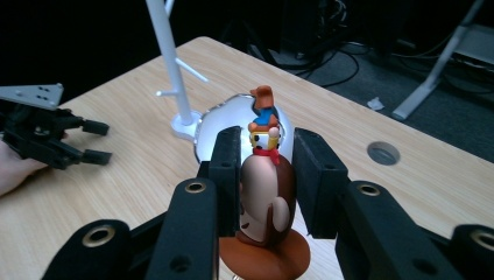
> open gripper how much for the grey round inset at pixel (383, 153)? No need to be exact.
roughly 5 centimeters
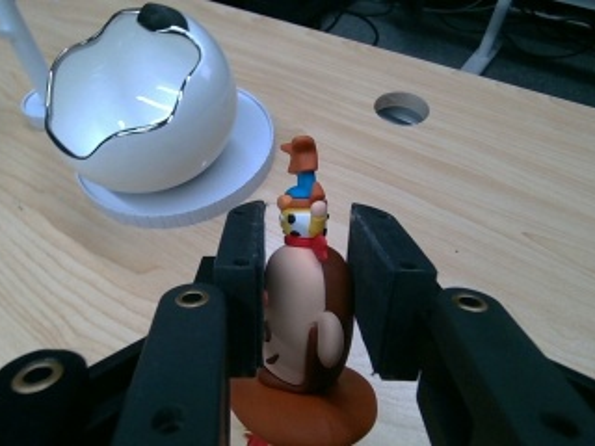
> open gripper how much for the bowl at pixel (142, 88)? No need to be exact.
roughly 12 centimeters
